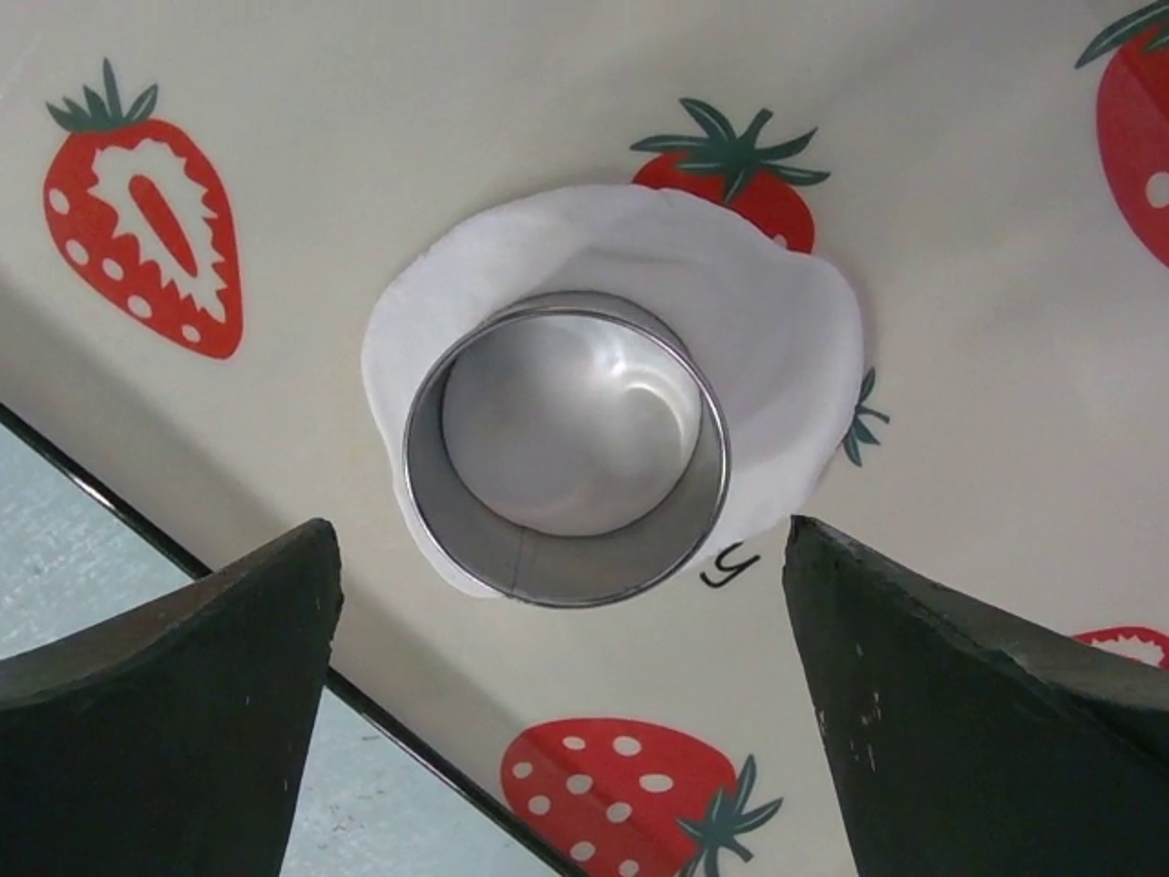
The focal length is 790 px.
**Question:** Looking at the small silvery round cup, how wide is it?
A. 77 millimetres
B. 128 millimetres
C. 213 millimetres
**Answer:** A

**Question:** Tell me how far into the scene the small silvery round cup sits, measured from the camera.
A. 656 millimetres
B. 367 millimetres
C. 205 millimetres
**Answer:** C

